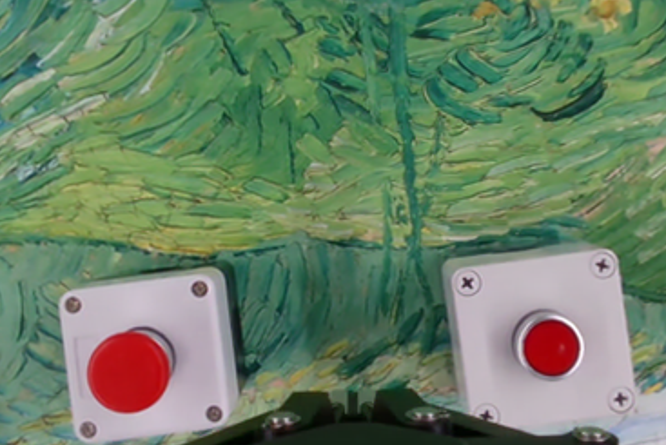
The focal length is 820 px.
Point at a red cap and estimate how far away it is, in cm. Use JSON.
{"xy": [127, 373], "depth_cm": 35.0}
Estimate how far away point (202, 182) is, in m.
0.443
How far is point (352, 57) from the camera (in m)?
0.442
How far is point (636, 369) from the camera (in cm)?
44.4
